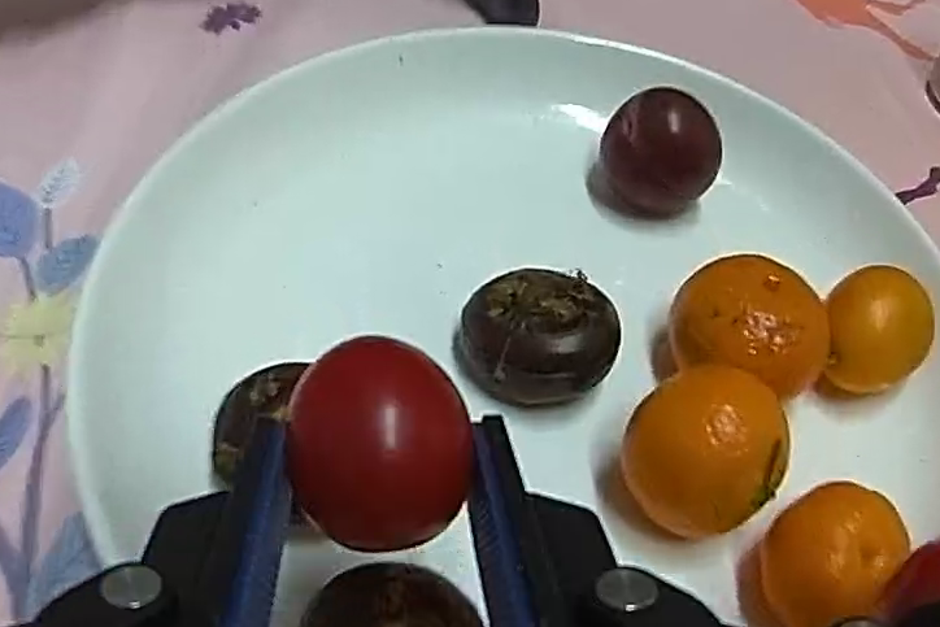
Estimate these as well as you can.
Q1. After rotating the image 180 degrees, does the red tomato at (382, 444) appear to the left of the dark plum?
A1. no

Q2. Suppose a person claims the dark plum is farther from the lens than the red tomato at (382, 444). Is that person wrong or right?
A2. right

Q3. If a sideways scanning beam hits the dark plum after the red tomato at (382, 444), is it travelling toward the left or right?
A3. right

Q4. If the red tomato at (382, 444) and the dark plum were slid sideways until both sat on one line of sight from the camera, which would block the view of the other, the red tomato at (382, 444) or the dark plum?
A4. the red tomato

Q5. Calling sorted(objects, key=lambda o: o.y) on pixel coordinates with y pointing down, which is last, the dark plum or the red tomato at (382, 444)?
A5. the red tomato

